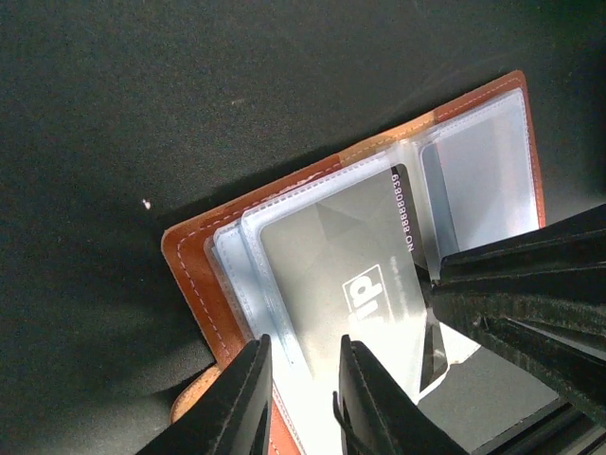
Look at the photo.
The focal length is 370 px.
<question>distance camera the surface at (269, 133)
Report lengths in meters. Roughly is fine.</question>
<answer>~0.11 meters.</answer>
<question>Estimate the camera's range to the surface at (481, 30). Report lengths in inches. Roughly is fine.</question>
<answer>~6 inches.</answer>
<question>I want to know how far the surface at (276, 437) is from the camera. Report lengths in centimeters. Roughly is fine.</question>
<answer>~12 centimeters.</answer>
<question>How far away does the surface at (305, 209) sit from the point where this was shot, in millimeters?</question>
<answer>~105 millimeters.</answer>
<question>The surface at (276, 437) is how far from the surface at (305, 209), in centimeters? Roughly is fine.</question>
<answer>~7 centimeters.</answer>
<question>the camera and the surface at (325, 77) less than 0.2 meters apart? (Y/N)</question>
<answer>Y.</answer>
